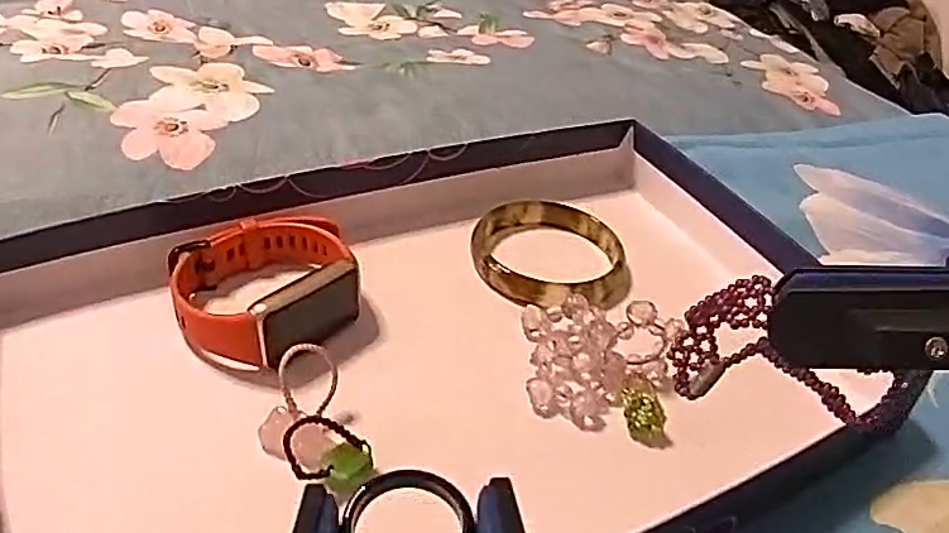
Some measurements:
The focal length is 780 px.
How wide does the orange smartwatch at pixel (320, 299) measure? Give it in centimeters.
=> 6 cm.
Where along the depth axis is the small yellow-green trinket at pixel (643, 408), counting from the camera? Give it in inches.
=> 9 in.
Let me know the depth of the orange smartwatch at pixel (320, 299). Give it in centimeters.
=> 25 cm.
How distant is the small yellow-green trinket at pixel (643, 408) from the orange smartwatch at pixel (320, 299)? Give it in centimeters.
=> 11 cm.
